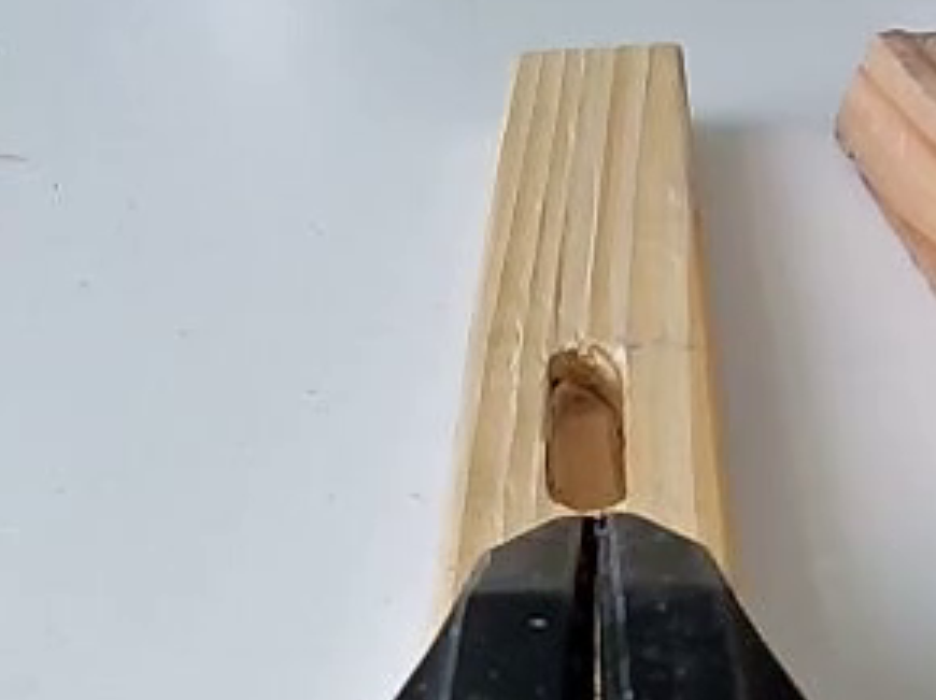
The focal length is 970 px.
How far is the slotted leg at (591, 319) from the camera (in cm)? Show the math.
True size ≈ 3.3 cm
Endpoints: (474, 330), (705, 309)
Size in the image = √((705 − 474)² + (330 − 309)²) = 232 px
Depth = focal length × true size / size in the image = 970 × 3.3 / 232 = 13.8 cm
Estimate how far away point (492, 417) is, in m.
0.125
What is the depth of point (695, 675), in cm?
7.1
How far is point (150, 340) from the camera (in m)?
0.158
